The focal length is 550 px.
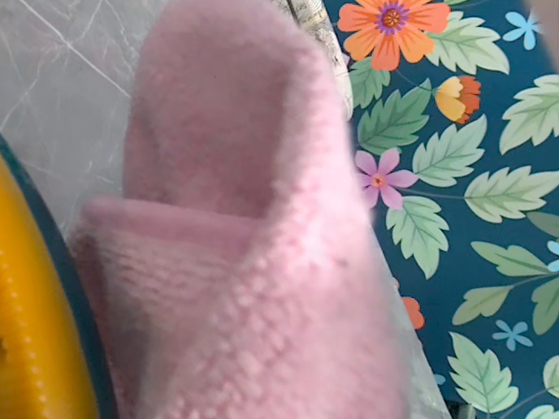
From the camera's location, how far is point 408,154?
60.2 cm

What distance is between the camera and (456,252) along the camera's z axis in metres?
0.612

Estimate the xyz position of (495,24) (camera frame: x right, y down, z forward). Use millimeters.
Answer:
(168, -149, 554)

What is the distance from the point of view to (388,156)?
608mm

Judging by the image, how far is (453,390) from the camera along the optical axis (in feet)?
2.126

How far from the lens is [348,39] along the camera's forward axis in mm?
587

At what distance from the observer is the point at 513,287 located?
605mm

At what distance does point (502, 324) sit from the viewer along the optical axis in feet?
2.022

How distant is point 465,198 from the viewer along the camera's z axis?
1.960 ft

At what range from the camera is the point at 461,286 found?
61.9cm
